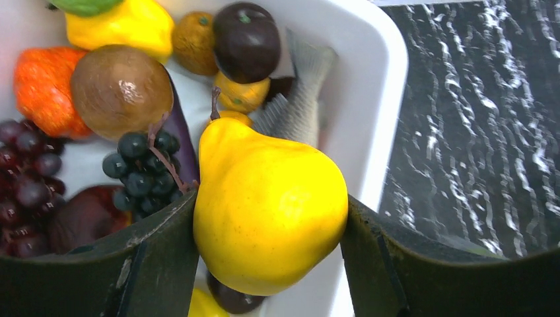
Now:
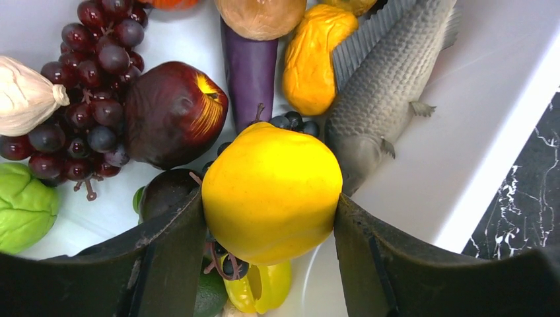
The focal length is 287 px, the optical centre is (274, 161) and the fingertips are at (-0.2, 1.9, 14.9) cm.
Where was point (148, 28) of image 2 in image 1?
[66, 152]
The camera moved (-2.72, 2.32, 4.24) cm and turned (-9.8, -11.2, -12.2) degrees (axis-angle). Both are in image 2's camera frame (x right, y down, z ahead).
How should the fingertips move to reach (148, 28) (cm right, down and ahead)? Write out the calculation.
Same point in image 1: (66, 152)
Lens distortion: small
With the camera's turn undone = (66, 152) rotated by (9.8, 11.2, 12.2) degrees = (148, 71)
Disparity in y = 71 - 28 = 43 px
Pixels from centre = 71 - 161 = -90 px
Depth = (focal length * move down - pixels from centre * move ahead) / disparity = (287 * 2.32 - (-90) * 4.24) / 43 = (665.84 - (-381.6)) / 43 = 1047.44 / 43 = 24.4 cm
Right of the camera ≈ -10.9 cm
Down from the camera ≈ -11.5 cm
Offset = (right, down, depth) - fingertips = (-10.9, -11.5, 24.4) - (-0.2, 1.9, 14.9) = (-10.7, -13.4, 9.5) cm
Would closing now pinch that exact spot? no
